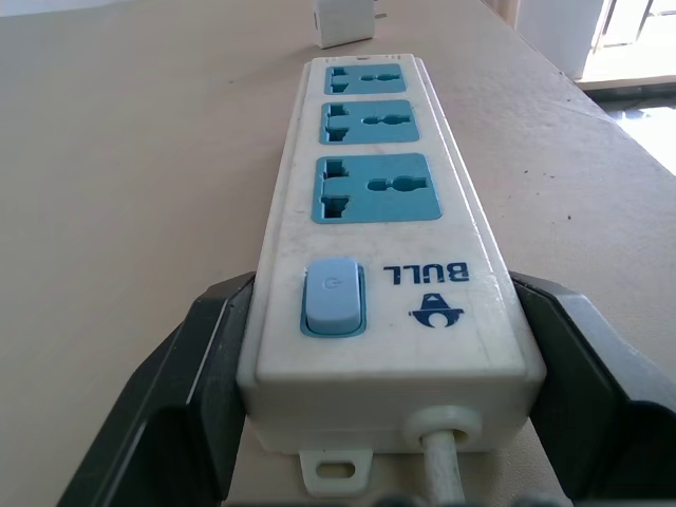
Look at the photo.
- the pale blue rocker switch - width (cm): 1
